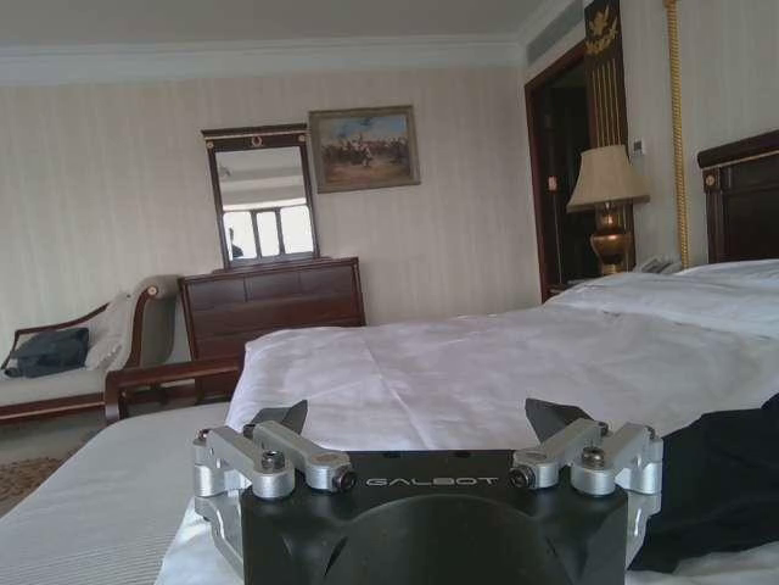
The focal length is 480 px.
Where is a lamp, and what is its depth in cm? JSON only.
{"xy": [610, 183], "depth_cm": 255.0}
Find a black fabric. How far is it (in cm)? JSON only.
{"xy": [52, 352], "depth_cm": 284.7}
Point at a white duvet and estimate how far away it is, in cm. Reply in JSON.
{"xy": [655, 350], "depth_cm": 100.9}
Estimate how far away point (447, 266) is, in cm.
388.2
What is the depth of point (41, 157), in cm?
325.7
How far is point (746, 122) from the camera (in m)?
2.062
